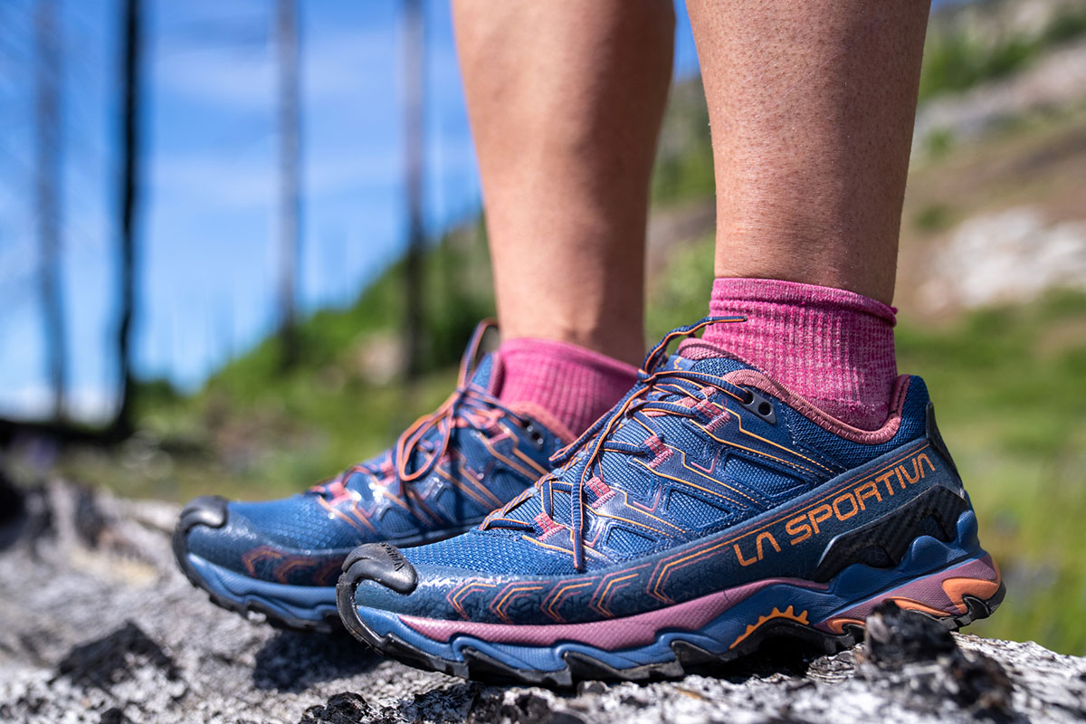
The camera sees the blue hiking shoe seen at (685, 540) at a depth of 43.1 cm.
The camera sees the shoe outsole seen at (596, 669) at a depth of 41.6 cm.
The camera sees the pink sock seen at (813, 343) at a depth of 43.8 cm.
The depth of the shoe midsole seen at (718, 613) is 42.2 cm.
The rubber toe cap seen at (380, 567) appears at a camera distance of 42.7 cm.
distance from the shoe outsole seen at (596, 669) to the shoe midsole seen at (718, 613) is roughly 5.5 cm
